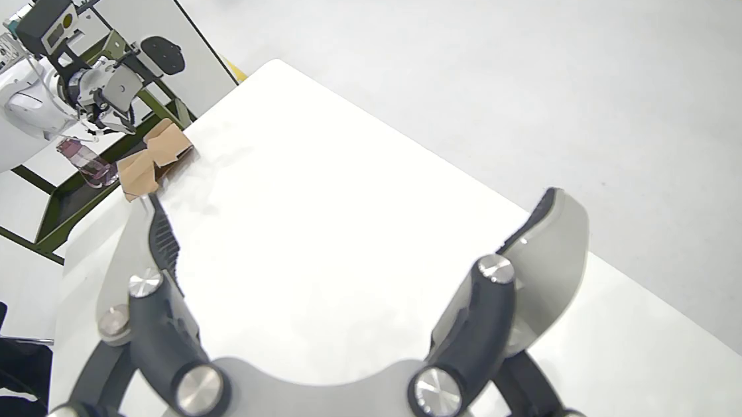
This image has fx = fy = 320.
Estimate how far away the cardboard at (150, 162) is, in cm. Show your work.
Actual size ~ 15.1 cm
Opposite edges: (123, 189), (181, 133)
Size in the image = sqrt((181 - 123)**2 + (189 - 133)**2) = 81 px
Distance from the camera = focal length * actual size / size in the image = 320 * 15.1 / 81 = 59.7 cm
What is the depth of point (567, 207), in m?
0.080
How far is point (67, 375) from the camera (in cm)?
38.8
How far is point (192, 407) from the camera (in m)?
0.050
